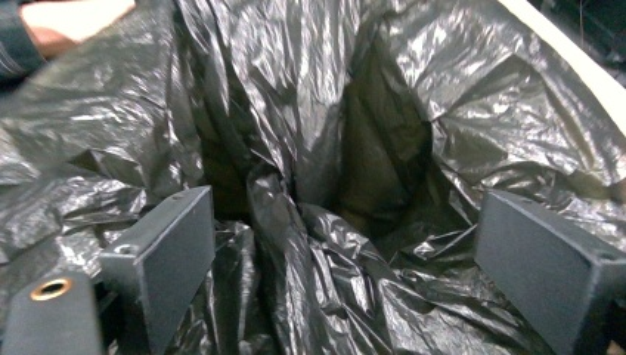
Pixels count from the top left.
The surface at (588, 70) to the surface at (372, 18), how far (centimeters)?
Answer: 39.2 cm.
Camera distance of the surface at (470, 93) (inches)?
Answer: 6.1 in.
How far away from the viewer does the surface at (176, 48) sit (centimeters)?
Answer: 16.9 cm.
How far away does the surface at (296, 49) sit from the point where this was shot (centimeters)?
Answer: 17.7 cm.
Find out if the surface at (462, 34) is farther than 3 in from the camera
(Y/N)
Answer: Y.
